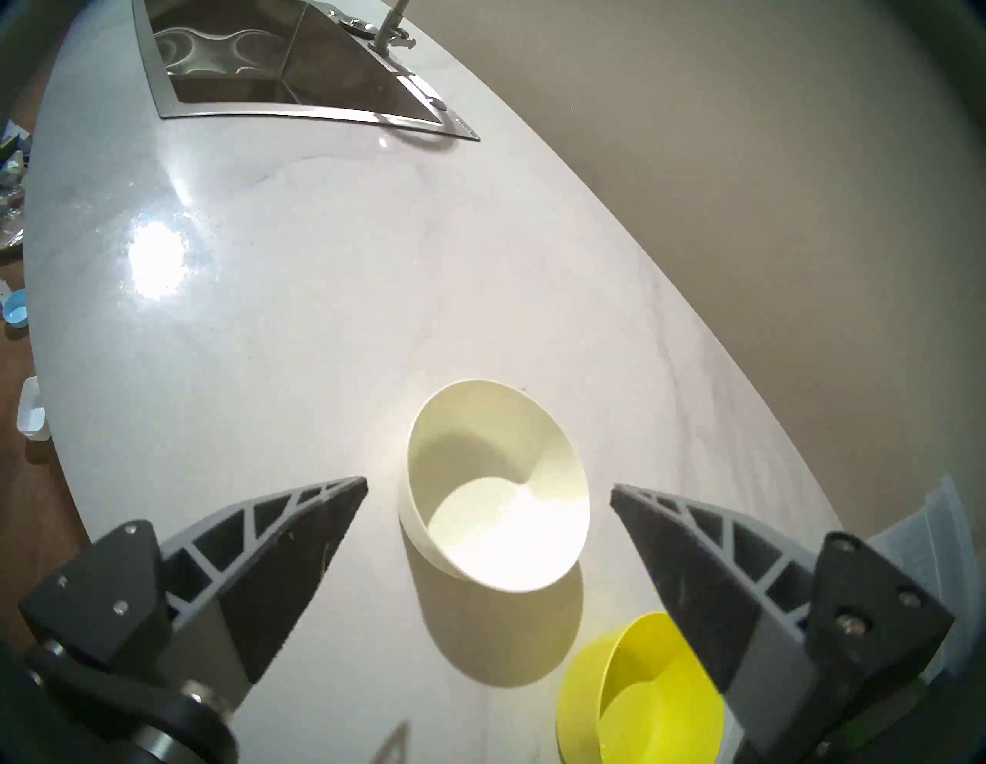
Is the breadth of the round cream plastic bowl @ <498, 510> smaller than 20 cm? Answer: yes
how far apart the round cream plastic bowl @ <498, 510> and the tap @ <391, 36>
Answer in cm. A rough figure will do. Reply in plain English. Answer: My estimate is 75 cm.
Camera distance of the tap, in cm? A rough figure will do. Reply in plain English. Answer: I'd say 54 cm.
